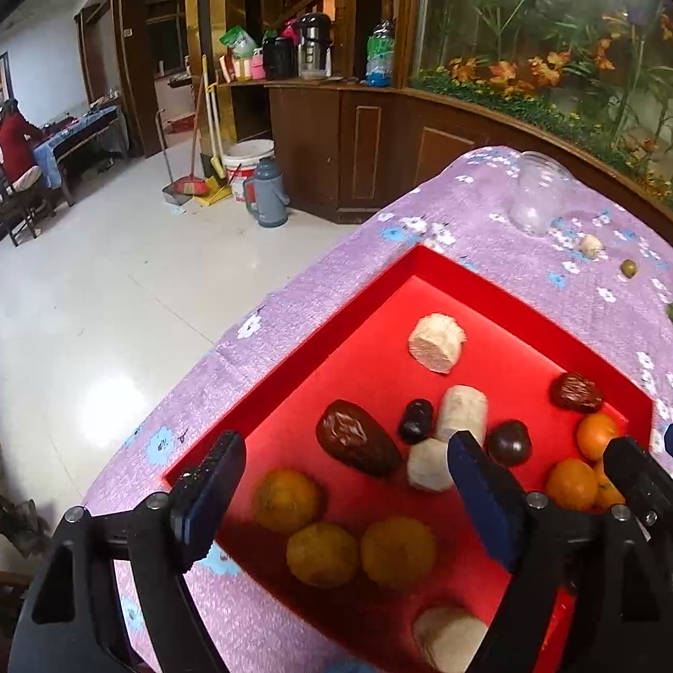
Query: The large wrinkled date — how wide is it in reality? I need it in inches. Number only.
Result: 1.1
Query: the depth at the large wrinkled date? I need it in inches. Number only.
Result: 5.9
